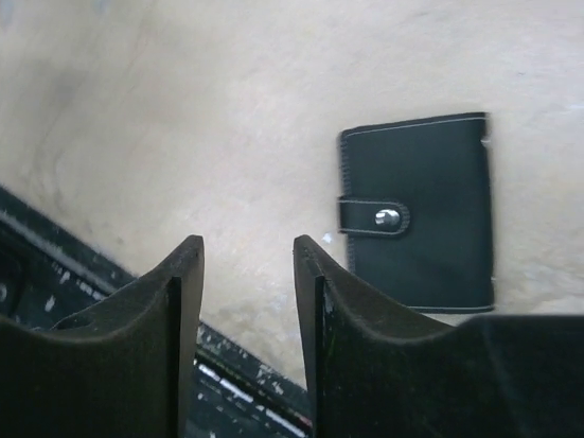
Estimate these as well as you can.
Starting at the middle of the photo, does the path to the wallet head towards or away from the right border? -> Towards.
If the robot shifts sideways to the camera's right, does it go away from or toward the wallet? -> Toward.
